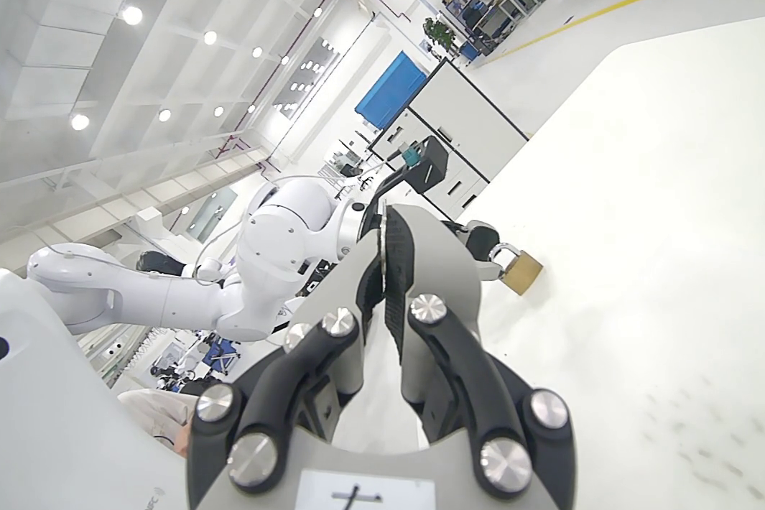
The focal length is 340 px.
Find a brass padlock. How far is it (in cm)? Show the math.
Position in the image: (524, 267)
Edge pixels: (501, 280), (523, 251)
Size in pixels = √((523 − 501)² + (280 − 251)²) = 36 px
Real size ≈ 4.1 cm
Distance from the camera = focal length × real size ÷ size in pixels = 340 × 4.1 ÷ 36 = 38.7 cm
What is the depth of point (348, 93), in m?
5.991
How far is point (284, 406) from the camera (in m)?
0.068
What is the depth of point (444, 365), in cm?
7.8
